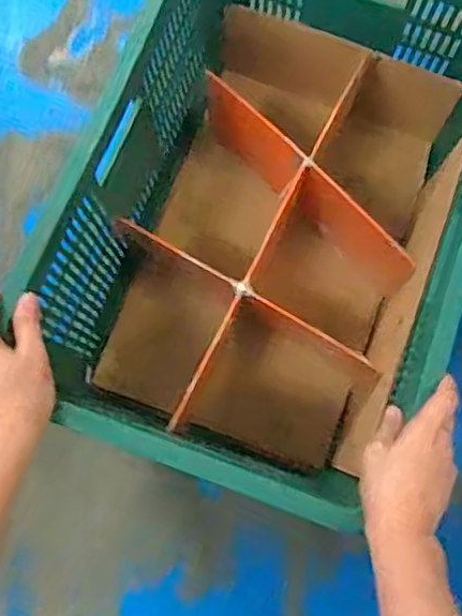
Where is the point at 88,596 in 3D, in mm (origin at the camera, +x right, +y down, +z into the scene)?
(-220, 446, 1093)

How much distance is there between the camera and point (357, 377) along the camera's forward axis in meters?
0.823

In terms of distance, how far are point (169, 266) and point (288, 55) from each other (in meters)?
0.300

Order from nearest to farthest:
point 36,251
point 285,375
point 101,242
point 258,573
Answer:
point 36,251
point 101,242
point 285,375
point 258,573

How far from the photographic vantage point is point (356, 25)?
72.2 centimetres

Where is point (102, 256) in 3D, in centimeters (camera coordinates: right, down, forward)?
(-13.9, -5.8, 73.1)

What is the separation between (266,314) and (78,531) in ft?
1.749

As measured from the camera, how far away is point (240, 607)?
108.9 centimetres

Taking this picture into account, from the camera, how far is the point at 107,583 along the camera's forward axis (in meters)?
1.099

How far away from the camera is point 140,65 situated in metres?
0.606

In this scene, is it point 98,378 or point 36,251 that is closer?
point 36,251

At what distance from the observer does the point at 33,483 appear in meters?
1.094

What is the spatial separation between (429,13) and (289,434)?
51.4cm

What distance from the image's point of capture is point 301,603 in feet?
3.517

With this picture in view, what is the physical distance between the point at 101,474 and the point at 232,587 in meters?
0.275

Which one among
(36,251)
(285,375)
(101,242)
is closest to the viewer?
(36,251)

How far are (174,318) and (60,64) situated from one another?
0.659 meters

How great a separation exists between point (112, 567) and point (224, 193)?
62.9 cm

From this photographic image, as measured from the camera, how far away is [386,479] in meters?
0.502

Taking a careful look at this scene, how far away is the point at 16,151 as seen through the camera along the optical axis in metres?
1.234

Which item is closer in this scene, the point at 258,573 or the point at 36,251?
the point at 36,251

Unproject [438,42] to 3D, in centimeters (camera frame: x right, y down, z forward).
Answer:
(22.8, -29.2, 69.9)
